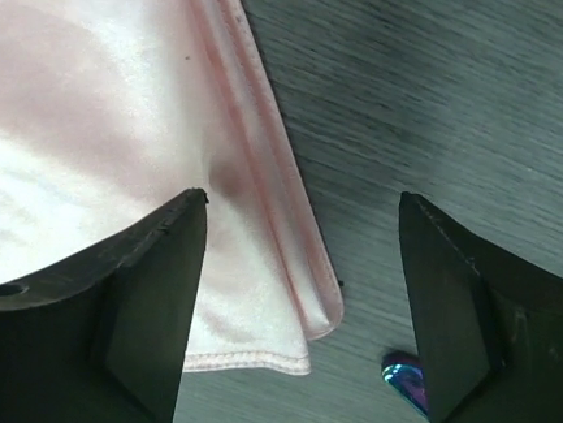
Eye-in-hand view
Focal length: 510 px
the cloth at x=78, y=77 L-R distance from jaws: left 6.9 cm
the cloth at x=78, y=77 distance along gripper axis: 3.3 cm
